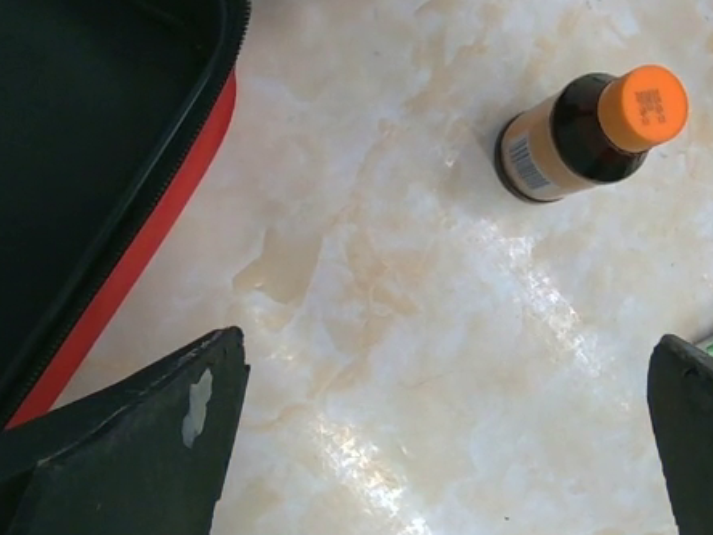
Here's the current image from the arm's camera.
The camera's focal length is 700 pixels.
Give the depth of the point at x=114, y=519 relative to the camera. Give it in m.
0.096
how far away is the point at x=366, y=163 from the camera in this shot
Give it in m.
0.315
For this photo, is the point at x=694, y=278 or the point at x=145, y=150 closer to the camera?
point at x=145, y=150
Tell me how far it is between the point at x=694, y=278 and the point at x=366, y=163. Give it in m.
0.182
